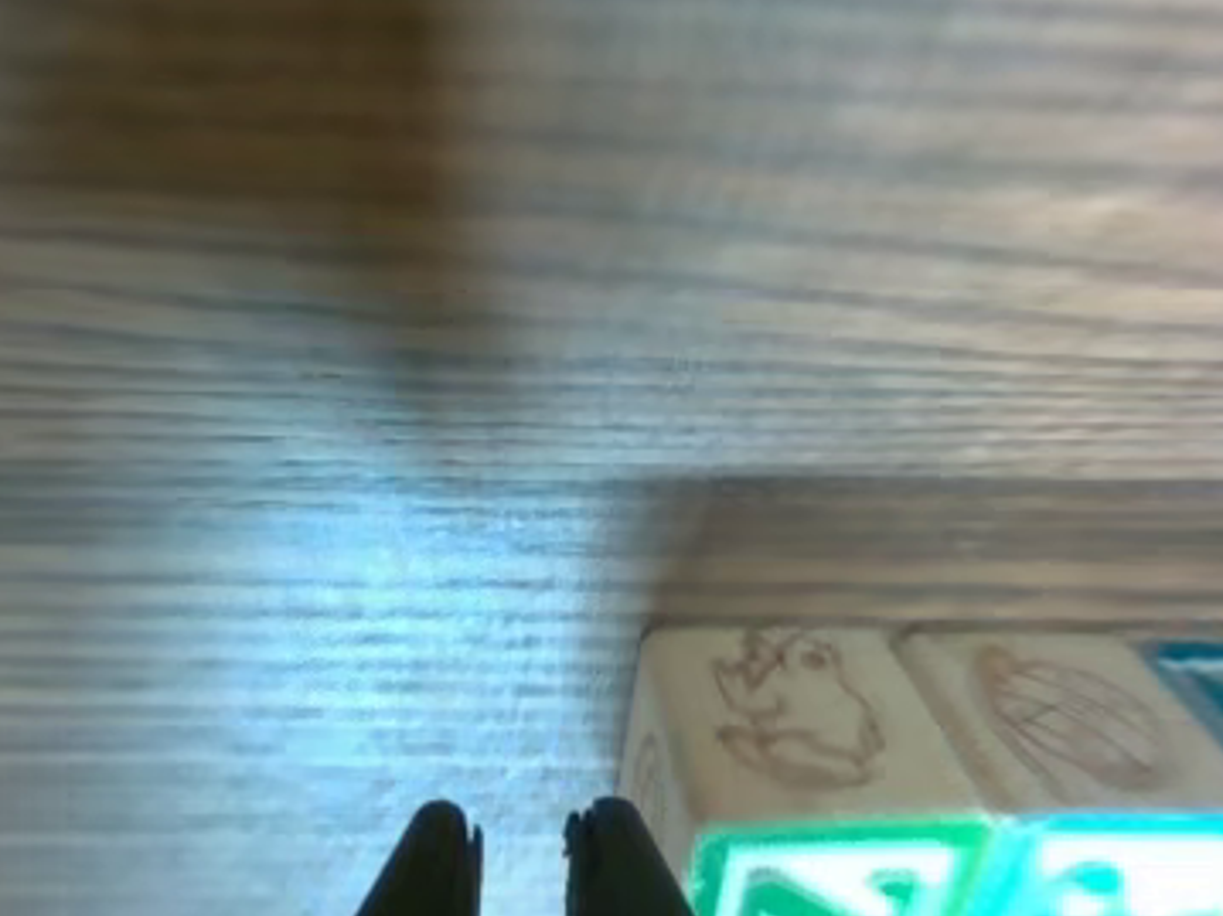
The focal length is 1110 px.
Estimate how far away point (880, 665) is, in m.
0.128
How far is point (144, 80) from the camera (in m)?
0.099
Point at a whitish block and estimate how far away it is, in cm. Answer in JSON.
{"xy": [1074, 737], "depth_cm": 12.0}
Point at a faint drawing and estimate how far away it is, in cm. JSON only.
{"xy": [812, 737], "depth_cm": 11.6}
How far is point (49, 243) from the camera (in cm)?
10.5
